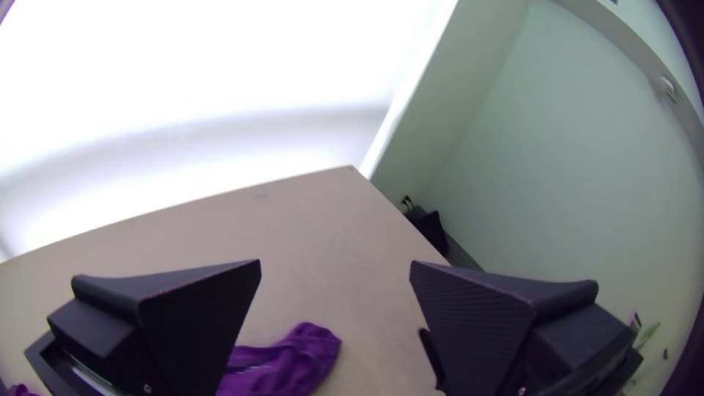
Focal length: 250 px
depth of the surface at (459, 51) relative to the surface at (232, 201), how much more
Report lengths in cm. Number only.
27.8
how about the surface at (246, 369), is it farther than 10 cm from the camera
Answer yes or no.
Yes.
Could you check which is nearer to the camera, the surface at (356, 46) or the surface at (132, 182)?
surface at (132, 182)
Work out how far the surface at (291, 140) is from the camera's viewpoint. Report lengths in cm. Number only.
67.0
Is the surface at (380, 45) more than 30 cm from where the picture was taken? Answer yes or no.
Yes.
